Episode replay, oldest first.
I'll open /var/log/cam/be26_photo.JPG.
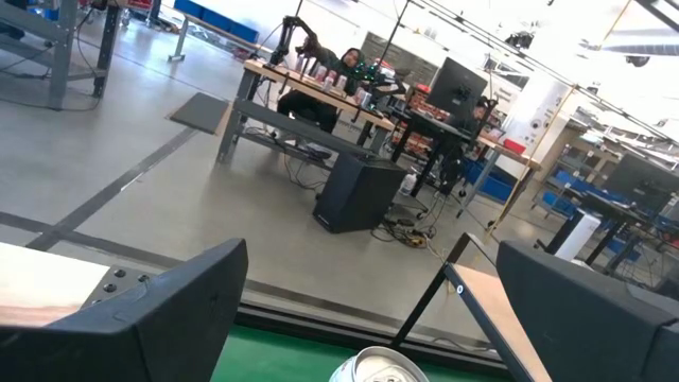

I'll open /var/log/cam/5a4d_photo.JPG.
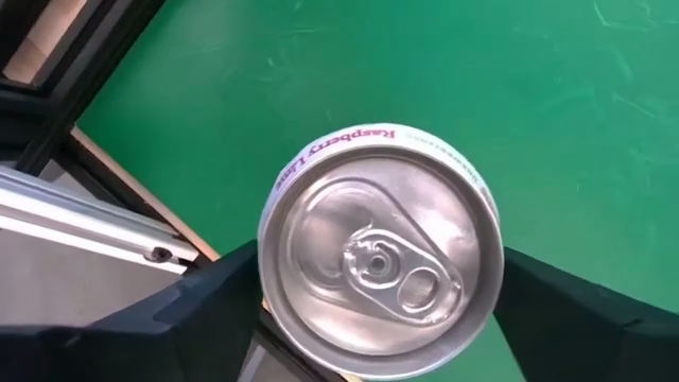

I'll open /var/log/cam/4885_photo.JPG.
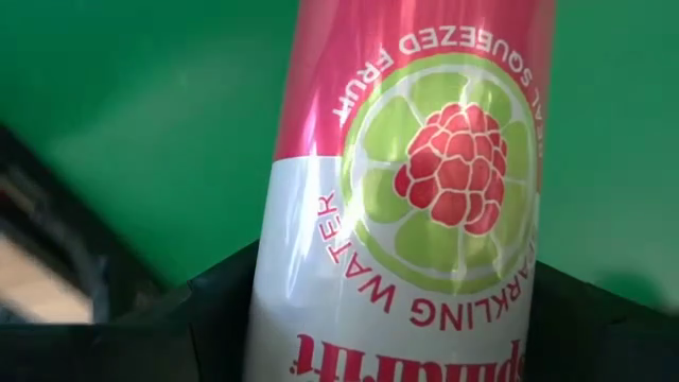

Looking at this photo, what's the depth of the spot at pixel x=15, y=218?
0.29 m.
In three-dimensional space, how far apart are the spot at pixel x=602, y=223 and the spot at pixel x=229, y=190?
0.28 m.
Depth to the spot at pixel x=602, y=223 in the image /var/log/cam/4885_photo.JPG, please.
0.25 m.
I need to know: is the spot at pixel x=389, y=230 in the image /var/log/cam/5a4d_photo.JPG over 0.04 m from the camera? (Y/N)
Y.
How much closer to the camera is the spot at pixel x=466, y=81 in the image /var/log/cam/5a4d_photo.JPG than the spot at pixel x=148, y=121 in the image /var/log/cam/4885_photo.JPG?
0.05 m.
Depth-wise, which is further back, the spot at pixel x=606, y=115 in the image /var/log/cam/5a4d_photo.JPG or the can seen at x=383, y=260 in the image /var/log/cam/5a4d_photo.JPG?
The spot at pixel x=606, y=115 in the image /var/log/cam/5a4d_photo.JPG.
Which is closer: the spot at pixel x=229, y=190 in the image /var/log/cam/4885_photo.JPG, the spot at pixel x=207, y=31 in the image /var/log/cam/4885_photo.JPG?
The spot at pixel x=207, y=31 in the image /var/log/cam/4885_photo.JPG.
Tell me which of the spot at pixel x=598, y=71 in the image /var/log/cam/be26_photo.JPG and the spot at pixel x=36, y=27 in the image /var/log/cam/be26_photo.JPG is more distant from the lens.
The spot at pixel x=598, y=71 in the image /var/log/cam/be26_photo.JPG.
